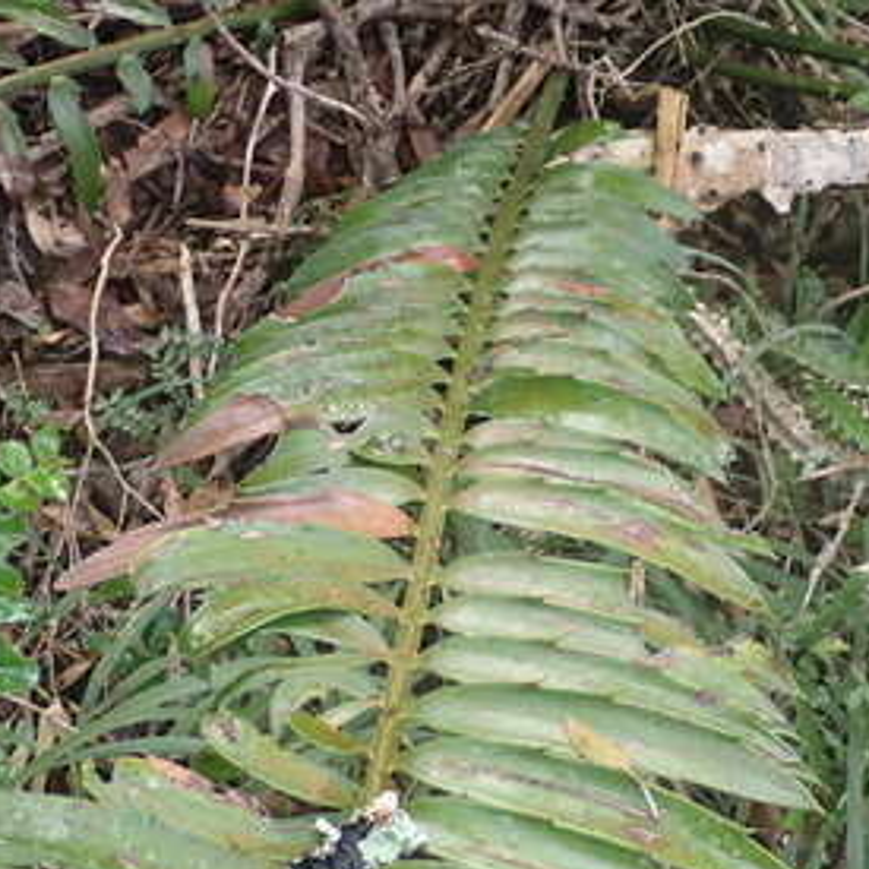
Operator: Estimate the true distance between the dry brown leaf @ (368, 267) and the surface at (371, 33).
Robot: Approx. 0.24 m
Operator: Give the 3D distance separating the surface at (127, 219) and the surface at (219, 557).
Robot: Approx. 0.45 m
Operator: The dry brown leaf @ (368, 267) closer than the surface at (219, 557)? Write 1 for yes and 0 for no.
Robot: 0
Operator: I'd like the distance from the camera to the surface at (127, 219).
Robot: Approx. 1.38 m
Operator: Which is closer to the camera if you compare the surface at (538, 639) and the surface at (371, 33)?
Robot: The surface at (538, 639)
